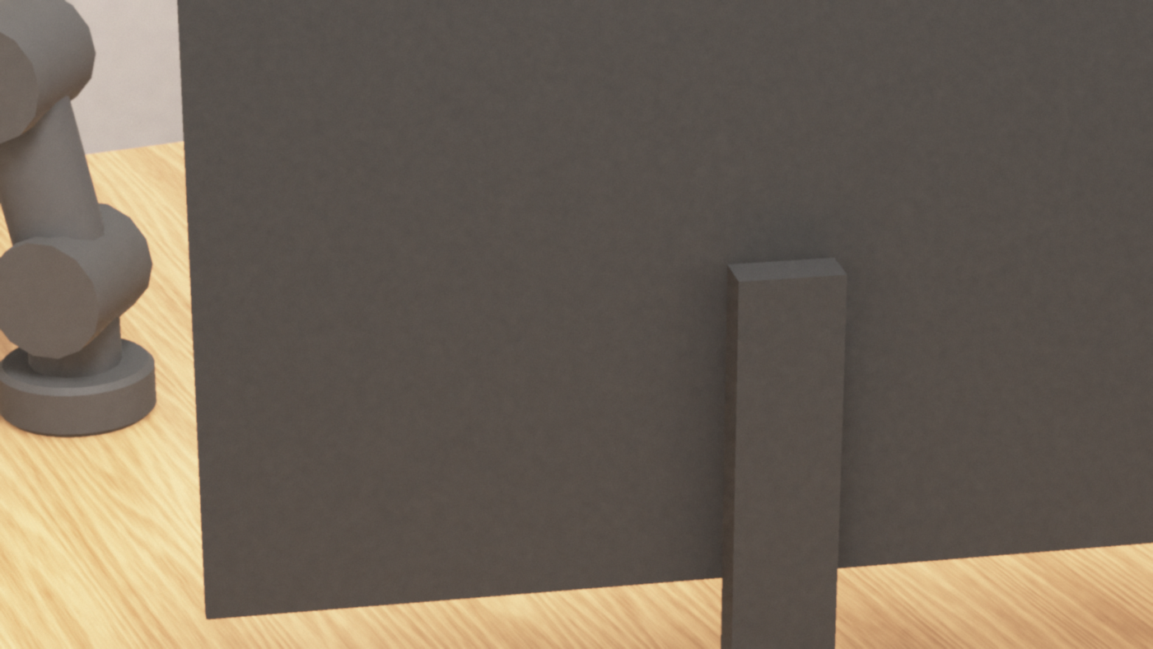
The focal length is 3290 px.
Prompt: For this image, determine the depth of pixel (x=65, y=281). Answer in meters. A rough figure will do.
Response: Looks like 2.1 m.

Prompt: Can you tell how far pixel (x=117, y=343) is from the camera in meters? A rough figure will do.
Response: Somewhere near 2.2 m.

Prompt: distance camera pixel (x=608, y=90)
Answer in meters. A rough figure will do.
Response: Pixel (x=608, y=90) sits about 1.6 m away.

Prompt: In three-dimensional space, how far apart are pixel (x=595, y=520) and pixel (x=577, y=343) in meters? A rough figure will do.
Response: 0.1 m or so.

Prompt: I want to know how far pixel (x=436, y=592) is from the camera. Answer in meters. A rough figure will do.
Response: The camera is 1.7 m from pixel (x=436, y=592).

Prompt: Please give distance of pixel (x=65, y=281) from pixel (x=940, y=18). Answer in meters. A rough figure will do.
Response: My estimate is 0.7 m.

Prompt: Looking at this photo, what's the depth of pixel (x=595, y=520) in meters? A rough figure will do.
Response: Around 1.7 m.

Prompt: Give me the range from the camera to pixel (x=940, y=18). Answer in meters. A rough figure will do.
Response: The camera is 1.6 m from pixel (x=940, y=18).

